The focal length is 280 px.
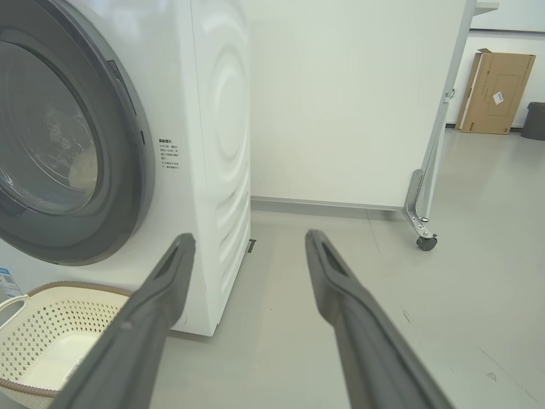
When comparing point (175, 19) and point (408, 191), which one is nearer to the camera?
point (175, 19)

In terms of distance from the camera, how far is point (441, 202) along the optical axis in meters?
1.36

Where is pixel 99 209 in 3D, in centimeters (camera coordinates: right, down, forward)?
(-29.7, 0.9, 46.2)

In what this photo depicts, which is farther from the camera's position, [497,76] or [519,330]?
[497,76]

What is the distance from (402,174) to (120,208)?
986 millimetres

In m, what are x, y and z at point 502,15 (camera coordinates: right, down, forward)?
(2.126, -1.747, 2.622)

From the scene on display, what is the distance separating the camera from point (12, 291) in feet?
2.16

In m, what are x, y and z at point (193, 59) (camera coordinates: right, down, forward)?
(-0.111, -0.203, 0.386)

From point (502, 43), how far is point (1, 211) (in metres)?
3.81

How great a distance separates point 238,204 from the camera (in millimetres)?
745

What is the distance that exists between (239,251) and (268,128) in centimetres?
47.7

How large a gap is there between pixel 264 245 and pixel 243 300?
10.38 inches

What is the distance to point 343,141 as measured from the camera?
1044 mm

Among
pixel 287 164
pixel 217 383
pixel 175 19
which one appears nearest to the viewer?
pixel 175 19

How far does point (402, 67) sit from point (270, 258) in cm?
75.1

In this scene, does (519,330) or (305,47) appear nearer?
(519,330)

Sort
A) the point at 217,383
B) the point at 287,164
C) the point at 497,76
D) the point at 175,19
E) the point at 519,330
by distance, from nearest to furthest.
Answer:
the point at 175,19 < the point at 217,383 < the point at 519,330 < the point at 287,164 < the point at 497,76

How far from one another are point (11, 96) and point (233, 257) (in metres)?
0.58

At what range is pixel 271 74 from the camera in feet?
3.13

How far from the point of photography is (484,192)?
1.48 metres

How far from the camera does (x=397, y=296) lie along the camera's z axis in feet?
2.63

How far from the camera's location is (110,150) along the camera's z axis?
397 millimetres

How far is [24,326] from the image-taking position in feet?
1.76
